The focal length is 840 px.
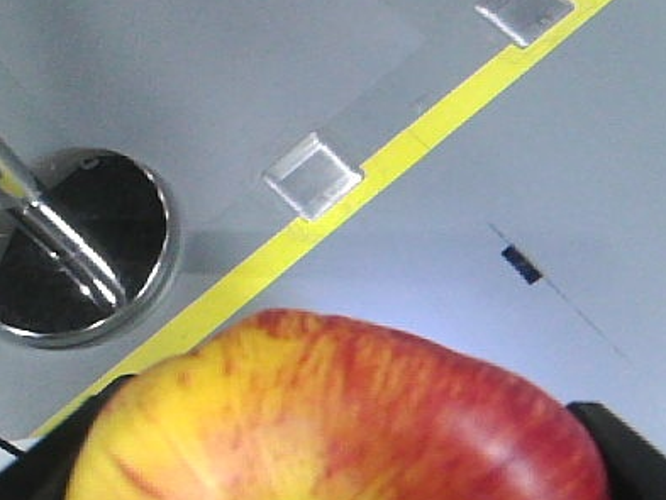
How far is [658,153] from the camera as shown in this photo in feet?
4.033

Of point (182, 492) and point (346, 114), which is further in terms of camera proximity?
point (346, 114)

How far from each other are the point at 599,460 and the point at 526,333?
1072 millimetres

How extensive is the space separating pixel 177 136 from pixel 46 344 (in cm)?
38.2

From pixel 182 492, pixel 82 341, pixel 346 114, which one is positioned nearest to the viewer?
pixel 182 492

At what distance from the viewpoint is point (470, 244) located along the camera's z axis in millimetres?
1204

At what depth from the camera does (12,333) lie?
1.209 metres

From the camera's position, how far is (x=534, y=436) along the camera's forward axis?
92 millimetres

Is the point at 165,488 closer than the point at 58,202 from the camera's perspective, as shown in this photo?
Yes

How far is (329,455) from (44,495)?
0.030 m

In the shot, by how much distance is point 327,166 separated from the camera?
4.226 feet

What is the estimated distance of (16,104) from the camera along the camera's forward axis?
4.641 ft

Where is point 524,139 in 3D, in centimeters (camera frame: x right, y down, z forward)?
(29.2, -16.8, 126.5)

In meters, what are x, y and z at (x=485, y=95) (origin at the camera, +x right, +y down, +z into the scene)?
(0.240, -0.242, 1.306)

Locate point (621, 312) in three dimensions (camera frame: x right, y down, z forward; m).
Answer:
(0.395, 0.086, 1.136)

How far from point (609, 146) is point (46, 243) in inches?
32.87

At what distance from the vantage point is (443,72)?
133.6 cm

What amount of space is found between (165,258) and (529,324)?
53.5 cm

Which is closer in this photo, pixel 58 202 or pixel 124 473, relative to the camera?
pixel 124 473

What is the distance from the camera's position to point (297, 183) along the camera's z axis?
128.2 cm

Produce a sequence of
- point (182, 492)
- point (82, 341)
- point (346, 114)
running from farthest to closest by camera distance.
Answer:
point (346, 114)
point (82, 341)
point (182, 492)

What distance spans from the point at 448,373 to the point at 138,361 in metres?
1.134

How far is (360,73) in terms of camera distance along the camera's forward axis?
135.4 centimetres
